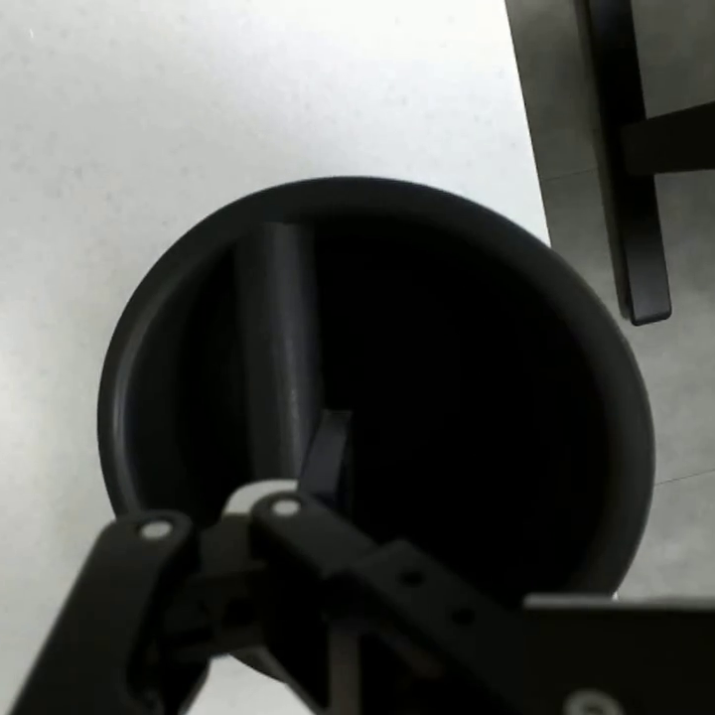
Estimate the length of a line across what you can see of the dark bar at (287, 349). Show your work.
Physical size ≈ 2.4 cm
Opposite edges: (242, 352), (320, 347)
Apparent size = √((320 - 242)² + (352 - 347)²) = 78 px
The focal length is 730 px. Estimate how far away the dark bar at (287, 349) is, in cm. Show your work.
Depth = focal length · physical size / apparent size = 730 · 2.4 / 78 = 22.5 cm
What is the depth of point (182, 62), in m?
0.345
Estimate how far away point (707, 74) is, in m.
1.247
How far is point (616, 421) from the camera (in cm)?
21.2
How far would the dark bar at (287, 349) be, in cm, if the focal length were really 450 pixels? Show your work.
Depth = focal length · physical size / apparent size = 450 · 2.4 / 78 = 13.8 cm
